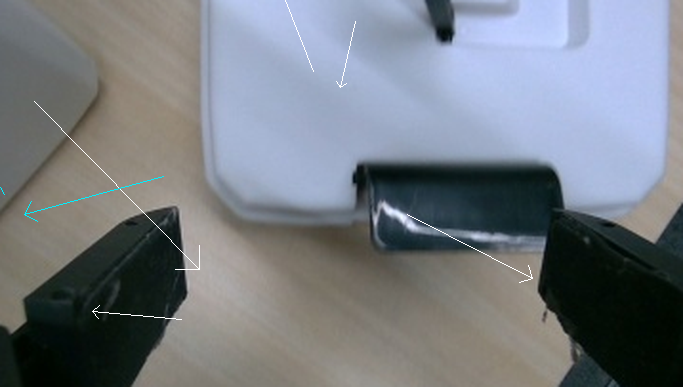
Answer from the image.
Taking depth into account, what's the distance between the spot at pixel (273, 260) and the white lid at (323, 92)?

They're about 2.8 inches apart.

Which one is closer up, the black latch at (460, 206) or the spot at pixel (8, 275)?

Going with the black latch at (460, 206).

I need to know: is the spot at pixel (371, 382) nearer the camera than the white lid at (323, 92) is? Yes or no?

No

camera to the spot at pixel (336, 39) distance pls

Depth: 5.9 inches.

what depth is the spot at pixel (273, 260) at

Roughly 6.8 inches.

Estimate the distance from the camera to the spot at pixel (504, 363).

7.2 inches or so.

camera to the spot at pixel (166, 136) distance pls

Somewhere near 6.7 inches.

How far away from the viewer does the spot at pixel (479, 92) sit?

Depth: 6.2 inches.

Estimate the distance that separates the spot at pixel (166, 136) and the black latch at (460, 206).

Roughly 4.7 inches.

